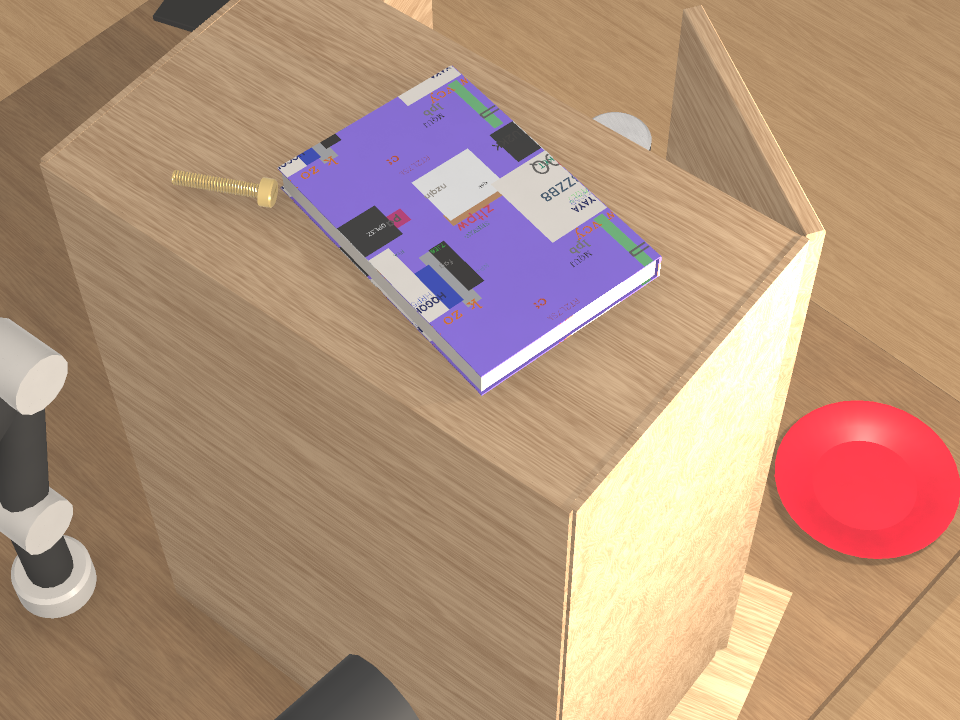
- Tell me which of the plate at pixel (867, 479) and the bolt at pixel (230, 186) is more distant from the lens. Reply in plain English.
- Probably the plate.
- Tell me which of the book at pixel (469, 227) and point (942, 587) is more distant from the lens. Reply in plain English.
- Probably point (942, 587).
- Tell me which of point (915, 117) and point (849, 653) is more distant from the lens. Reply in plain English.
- Probably point (915, 117).
